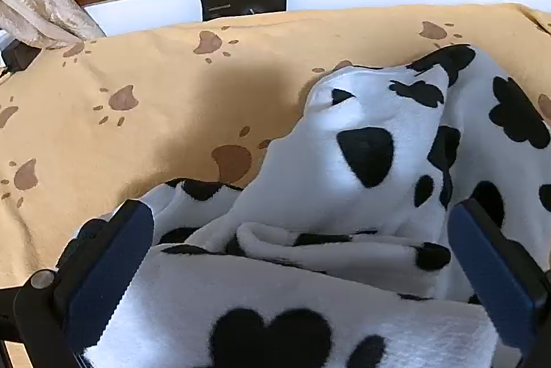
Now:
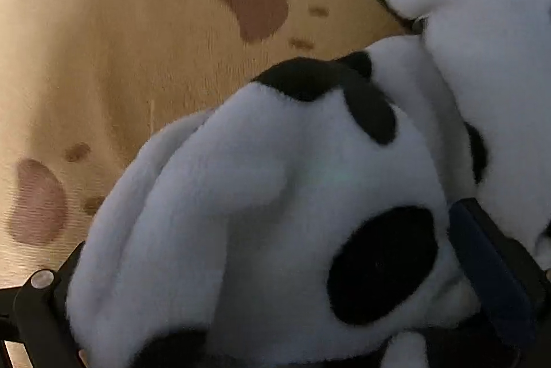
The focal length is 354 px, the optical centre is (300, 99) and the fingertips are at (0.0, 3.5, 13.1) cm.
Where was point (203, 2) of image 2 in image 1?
[200, 157]
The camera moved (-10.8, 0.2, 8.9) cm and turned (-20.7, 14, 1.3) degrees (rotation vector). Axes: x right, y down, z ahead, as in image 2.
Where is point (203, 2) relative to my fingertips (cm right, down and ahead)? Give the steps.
Match in image 1: (200, 157)
Lens distortion: small
Without the rotation = (200, 157) rotated by (20.7, -14, -1.3) degrees = (96, 30)
Disparity in x = 96 - 203 = -107 px
Pixels from centre = 96 - 300 = -204 px
Depth = (focal length × move right - pixels from centre × move ahead) / disparity = (354 × (-10.8) - (-204) × 8.9) / (-107) = (-3823.2 - (-1815.6)) / (-107) = -2007.6 / (-107) = 18.8 cm
Right of the camera ≈ -5.4 cm
Down from the camera ≈ -5.4 cm
From the fingertips = (right, down, depth) - fingertips = (-5.4, -5.4, 18.8) - (0.0, 3.5, 13.1) = (-5.4, -8.9, 5.7) cm
Would closing now pinch that exact spot? no
